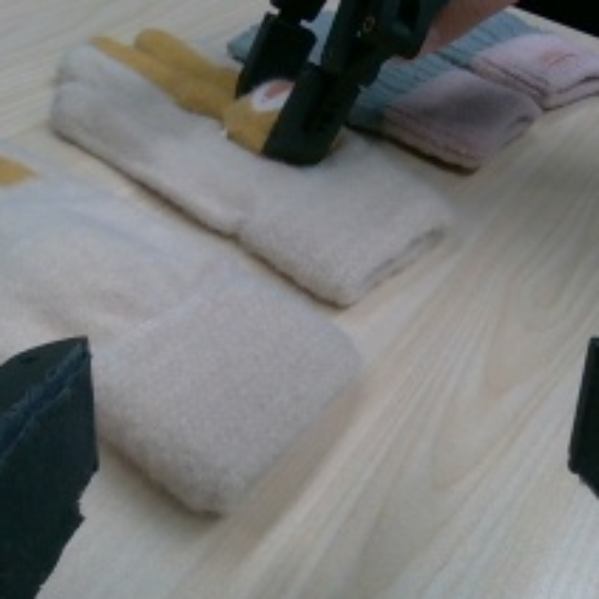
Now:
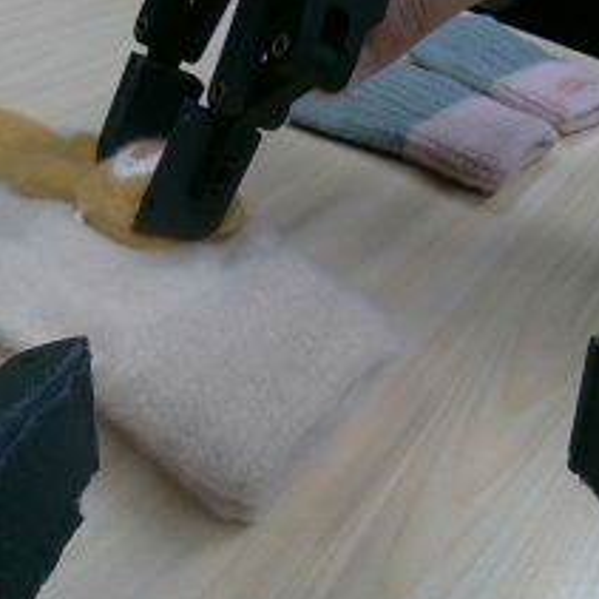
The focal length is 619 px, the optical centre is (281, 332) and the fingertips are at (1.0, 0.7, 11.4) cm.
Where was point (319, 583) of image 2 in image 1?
[292, 579]
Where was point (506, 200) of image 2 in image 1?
[488, 176]
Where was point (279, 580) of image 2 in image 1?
[251, 576]
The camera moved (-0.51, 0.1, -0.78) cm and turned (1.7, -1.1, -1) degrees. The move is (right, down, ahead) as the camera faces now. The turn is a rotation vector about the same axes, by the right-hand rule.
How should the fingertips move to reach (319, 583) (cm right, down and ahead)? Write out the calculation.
Match in image 1: (292, 579)
Lens distortion: small
With the camera's turn undone = (292, 579) rotated by (-1.7, 1.1, 1) degrees = (300, 601)
Parallax in x = 300 − 319 = -19 px
Pixels from centre = 300 − 281 = 19 px
Depth = (focal length × move right − pixels from centre × move ahead) ÷ parallax = (619 × (-0.51) − 19 × (-0.78)) ÷ (-19) = (-315.69 − (-14.82)) ÷ (-19) = -300.87 ÷ (-19) = 15.8 cm
Right of the camera = (x − centre x) × depth ÷ focal length = (319 − 281) × 15.8 ÷ 619 = 1.0 cm
Down from the camera = (y − centre y) × depth ÷ focal length = (583 − 332) × 15.8 ÷ 619 = 6.4 cm
From the fingertips = (right, down, depth) − fingertips = (1.0, 6.4, 15.8) − (1.0, 0.7, 11.4) = (0.0, 5.7, 4.4) cm
Would closing now pinch that exact spot? no
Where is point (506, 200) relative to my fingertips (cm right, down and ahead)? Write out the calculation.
Match in image 1: (488, 176)
Lens distortion: small
With the camera's turn undone = (488, 176) rotated by (-1.7, 1.1, 1) degrees = (502, 198)
Parallax in x = 502 − 506 = -4 px, too small to triangulate
Depth by eye ≈ 29.5 cm
Right of the camera = (x − centre x) × depth ÷ focal length = (506 − 281) × 29.5 ÷ 619 = 10.7 cm
Down from the camera = (y − centre y) × depth ÷ focal length = (200 − 332) × 29.5 ÷ 619 = -6.3 cm
From the fingertips = (right, down, depth) − fingertips = (10.7, -6.3, 29.5) − (1.0, 0.7, 11.4) = (9.7, -7.0, 18.1) cm
Would closing now pinch that exact spot? no
